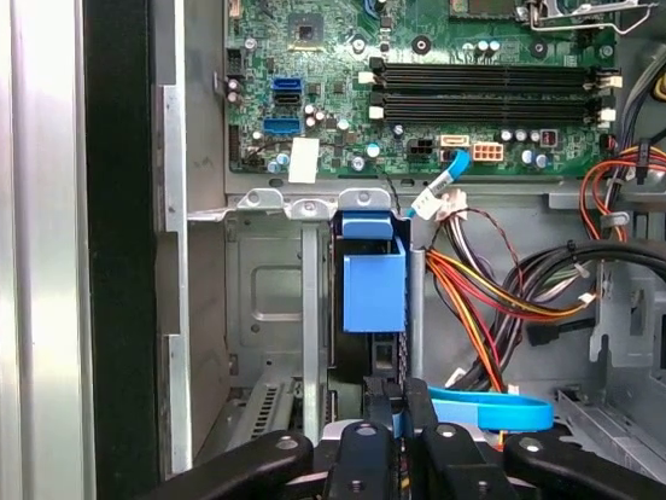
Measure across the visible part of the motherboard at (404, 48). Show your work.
True size ~ 24.4 cm
Endpoints: (227, 48), (614, 48)
Size in pixels = 614 - 227 = 387 px
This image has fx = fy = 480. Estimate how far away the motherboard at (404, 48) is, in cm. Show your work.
Depth = focal length * true size / size in pixels = 480 * 24.4 / 387 = 30.3 cm
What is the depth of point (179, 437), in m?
0.151
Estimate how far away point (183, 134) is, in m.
0.148
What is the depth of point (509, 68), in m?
0.298
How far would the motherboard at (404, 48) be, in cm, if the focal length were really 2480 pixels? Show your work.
Depth = focal length * true size / size in pixels = 2480 * 24.4 / 387 = 156.4 cm
